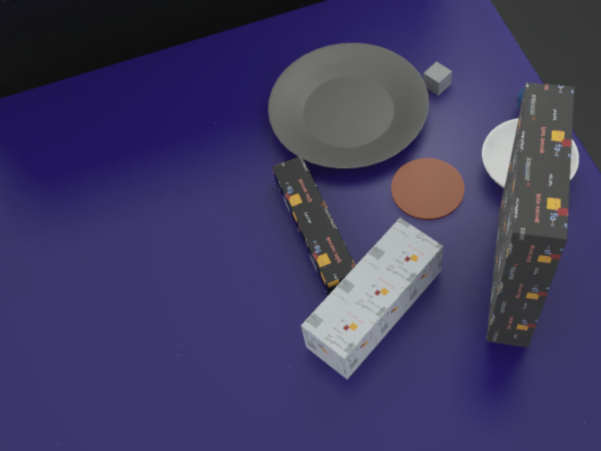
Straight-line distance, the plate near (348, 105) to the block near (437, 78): 0.137 metres.
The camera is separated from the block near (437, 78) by 1.186 metres.
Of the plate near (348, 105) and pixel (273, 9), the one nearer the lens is the plate near (348, 105).
